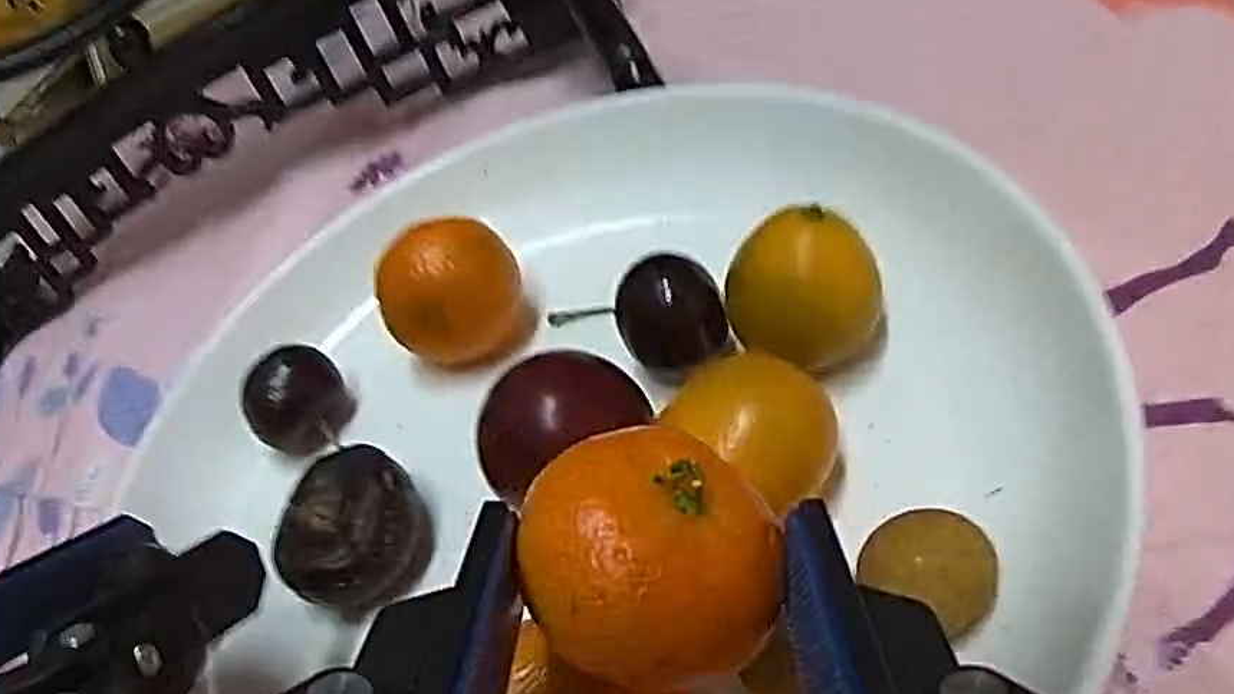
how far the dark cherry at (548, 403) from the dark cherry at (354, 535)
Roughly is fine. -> Approx. 58 millimetres.
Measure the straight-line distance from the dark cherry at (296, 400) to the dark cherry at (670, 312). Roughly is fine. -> Approx. 112 millimetres.
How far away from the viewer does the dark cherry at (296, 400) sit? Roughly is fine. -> Approx. 234 millimetres.
